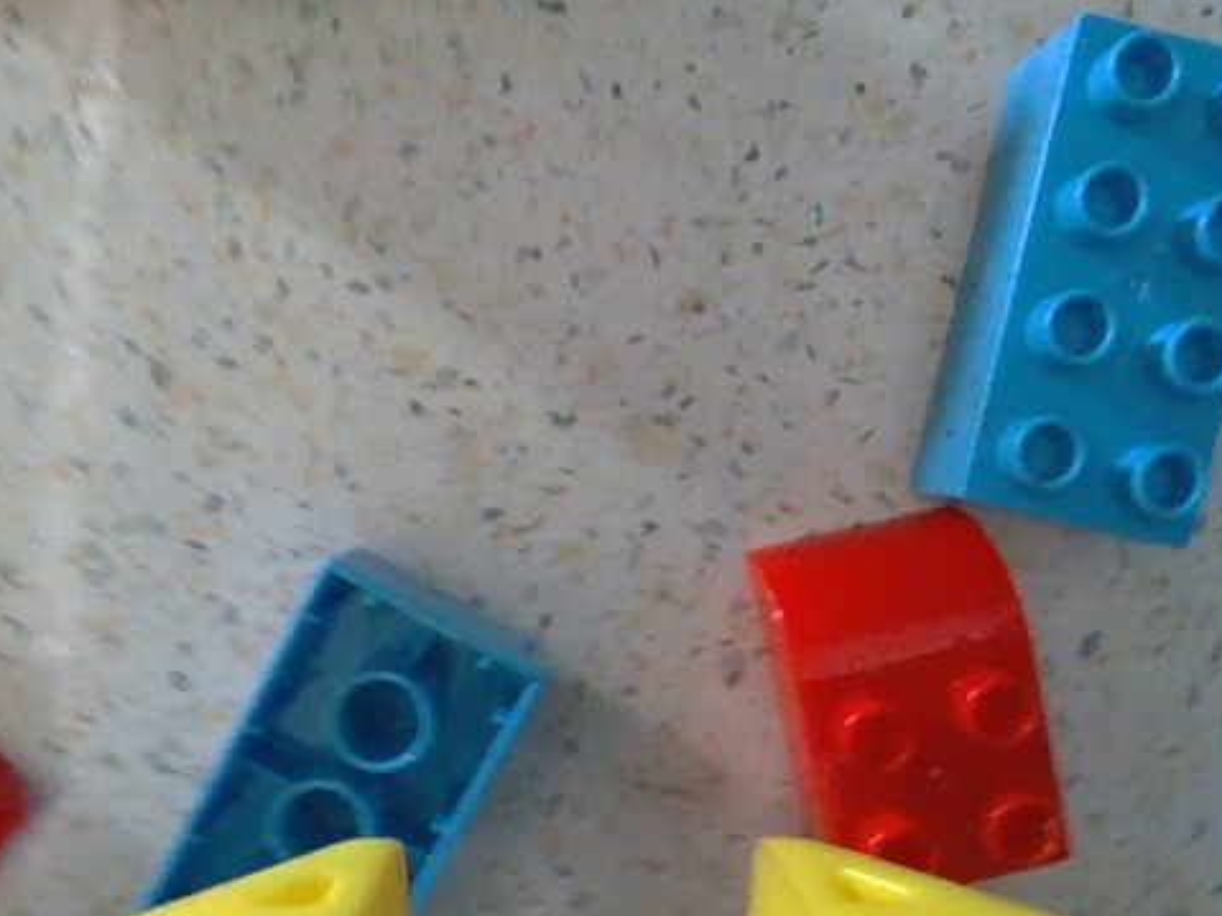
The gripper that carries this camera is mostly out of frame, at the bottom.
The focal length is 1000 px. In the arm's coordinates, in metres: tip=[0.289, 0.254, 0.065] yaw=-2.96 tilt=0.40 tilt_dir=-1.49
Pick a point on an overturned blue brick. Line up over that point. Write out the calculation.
Overturned blue brick: pixel (348, 751)
Spot straight below the gripper: (559, 729)
Error right in the picture ≈ -0.027 m
Error up in the picture ≈ 0.003 m
Picture right, in the arm's axes = (cos(yaw), sin(yaw)) = (cos(-2.96), sin(-2.96)) = (-0.984, -0.181)
Picture up, in the arm's axes = (-sin(yaw), cos(yaw)) = (0.181, -0.984)
Move = error right × picture right + error up × picture up = -0.027 × (-0.984, -0.181) + 0.003 × (0.181, -0.984) = (0.027, 0.002) m
New position = tip + move = (0.289, 0.254) + (0.027, 0.002) = (0.316, 0.256) m
Length of the move = √(0.027² + 0.002²) = 0.027 m
Already lined up (within 0.02 m)? 0.027 ≥ 0.02, so no
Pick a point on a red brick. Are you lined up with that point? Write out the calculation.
Red brick: pixel (912, 692)
Spot straight below the gripper: (559, 729)
Error right in the picture ≈ 0.045 m
Error up in the picture ≈ 0.009 m
Picture right, in the arm's axes = (cos(yaw), sin(yaw)) = (cos(-2.96), sin(-2.96)) = (-0.984, -0.181)
Picture up, in the arm's axes = (-sin(yaw), cos(yaw)) = (0.181, -0.984)
Move = error right × picture right + error up × picture up = 0.045 × (-0.984, -0.181) + 0.009 × (0.181, -0.984) = (-0.043, -0.017) m
New position = tip + move = (0.289, 0.254) + (-0.043, -0.017) = (0.246, 0.237) m
Length of the move = √((-0.043)² + (-0.017)²) = 0.046 m
Lined up (within 0.02 m)? 0.046 ≥ 0.02, so no
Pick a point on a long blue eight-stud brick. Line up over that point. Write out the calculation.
Long blue eight-stud brick: pixel (1121, 279)
Spot straight below the gripper: (559, 729)
Error right in the picture ≈ 0.072 m
Error up in the picture ≈ 0.062 m
Picture right, in the arm's axes = (cos(yaw), sin(yaw)) = (cos(-2.96), sin(-2.96)) = (-0.984, -0.181)
Picture up, in the arm's axes = (-sin(yaw), cos(yaw)) = (0.181, -0.984)
Move = error right × picture right + error up × picture up = 0.072 × (-0.984, -0.181) + 0.062 × (0.181, -0.984) = (-0.060, -0.074) m
New position = tip + move = (0.289, 0.254) + (-0.060, -0.074) = (0.229, 0.180) m
Length of the move = √((-0.060)² + (-0.074)²) = 0.095 m
Already lined up (within 0.02 m)? 0.095 ≥ 0.02, so no
